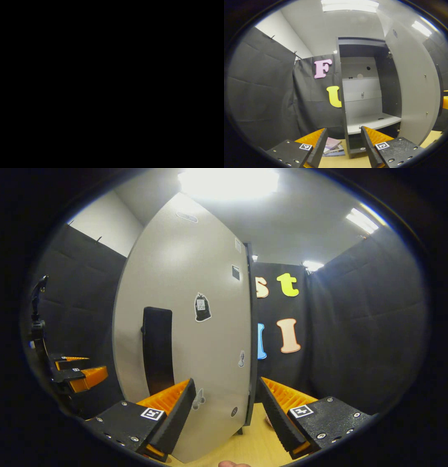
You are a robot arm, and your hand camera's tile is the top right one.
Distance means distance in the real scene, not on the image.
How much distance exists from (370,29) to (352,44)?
6.994 ft

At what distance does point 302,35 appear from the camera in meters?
1.919

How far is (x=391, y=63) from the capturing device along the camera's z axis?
448 millimetres

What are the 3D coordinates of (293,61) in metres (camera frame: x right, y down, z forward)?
(-0.722, -0.439, 1.139)

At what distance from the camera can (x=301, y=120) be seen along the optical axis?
2.841 ft

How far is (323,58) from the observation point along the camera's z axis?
122.1cm

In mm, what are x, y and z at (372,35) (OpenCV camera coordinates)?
(1104, -1792, 1856)

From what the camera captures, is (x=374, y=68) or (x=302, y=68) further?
(x=302, y=68)

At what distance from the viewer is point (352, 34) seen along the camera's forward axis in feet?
6.401

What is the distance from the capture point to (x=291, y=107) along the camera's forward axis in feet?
2.811

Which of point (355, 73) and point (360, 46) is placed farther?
point (355, 73)

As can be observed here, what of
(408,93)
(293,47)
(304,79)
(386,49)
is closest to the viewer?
(408,93)

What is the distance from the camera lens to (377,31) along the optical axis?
1.654 metres

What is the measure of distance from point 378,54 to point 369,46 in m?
0.204

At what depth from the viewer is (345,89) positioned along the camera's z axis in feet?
2.214

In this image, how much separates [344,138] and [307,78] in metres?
1.061

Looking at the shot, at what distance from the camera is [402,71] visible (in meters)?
0.344

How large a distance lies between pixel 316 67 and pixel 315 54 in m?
2.219

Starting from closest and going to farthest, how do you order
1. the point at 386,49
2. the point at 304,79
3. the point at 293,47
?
1. the point at 386,49
2. the point at 304,79
3. the point at 293,47

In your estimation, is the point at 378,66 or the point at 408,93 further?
the point at 378,66

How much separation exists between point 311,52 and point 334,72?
7.651 feet

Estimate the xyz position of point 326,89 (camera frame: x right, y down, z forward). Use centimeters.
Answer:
(-13.0, 8.0, 102.5)

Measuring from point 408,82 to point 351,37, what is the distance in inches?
19.52
